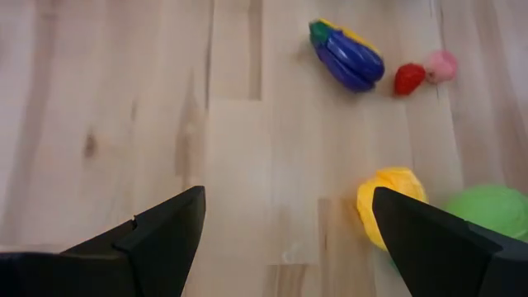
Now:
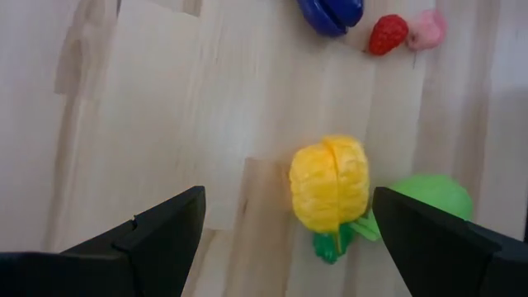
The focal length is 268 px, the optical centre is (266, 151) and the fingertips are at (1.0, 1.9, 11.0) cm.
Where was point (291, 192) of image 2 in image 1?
[362, 222]
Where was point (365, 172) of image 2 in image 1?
[421, 192]
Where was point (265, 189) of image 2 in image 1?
[338, 223]
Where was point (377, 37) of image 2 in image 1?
[400, 83]
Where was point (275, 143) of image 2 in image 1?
[338, 184]
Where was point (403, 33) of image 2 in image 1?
[421, 74]
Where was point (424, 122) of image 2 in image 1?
[463, 141]
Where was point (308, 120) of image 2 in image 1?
[360, 160]
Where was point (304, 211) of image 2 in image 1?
[377, 235]
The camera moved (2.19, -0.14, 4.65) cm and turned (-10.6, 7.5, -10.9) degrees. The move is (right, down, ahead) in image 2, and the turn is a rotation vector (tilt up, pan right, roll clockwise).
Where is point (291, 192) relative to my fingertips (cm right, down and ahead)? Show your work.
Match in image 1: (362, 222)
Lens distortion: small
With the camera's turn undone = (362, 222) rotated by (10.6, -7.5, 10.9) degrees = (312, 182)
Shift in x = 312 - 291 = 21 px
Pixels from centre = 312 - 266 = 46 px
Depth = (focal length * move right - pixels from centre * move ahead) / shift = (268 * 2.19 - 46 * 4.65) / 21 = (586.92 - 213.9) / 21 = 373.02 / 21 = 17.8 cm
Right of the camera = (x - centre x) * depth / focal length = (291 - 266) * 17.8 / 268 = 1.7 cm
Down from the camera = (y - centre y) * depth / focal length = (192 - 151) * 17.8 / 268 = 2.7 cm
From the fingertips = (right, down, depth) - fingertips = (1.7, 2.7, 17.8) - (1.0, 1.9, 11.0) = (0.7, 0.8, 6.8) cm
Would the fingertips close on that exact spot? no
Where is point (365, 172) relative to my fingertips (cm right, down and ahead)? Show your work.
Match in image 1: (421, 192)
Lens distortion: small
With the camera's turn undone = (421, 192) rotated by (10.6, -7.5, 10.9) degrees = (370, 164)
Shift in y = 164 - 172 = -8 px, too small to triangulate
Depth ~ 15.7 cm
Right of the camera = (x - centre x) * depth / focal length = (365 - 266) * 15.7 / 268 = 5.8 cm
Down from the camera = (y - centre y) * depth / focal length = (172 - 151) * 15.7 / 268 = 1.2 cm
From the fingertips = (right, down, depth) - fingertips = (5.8, 1.2, 15.7) - (1.0, 1.9, 11.0) = (4.8, -0.7, 4.7) cm
Would the fingertips close on that exact spot? no
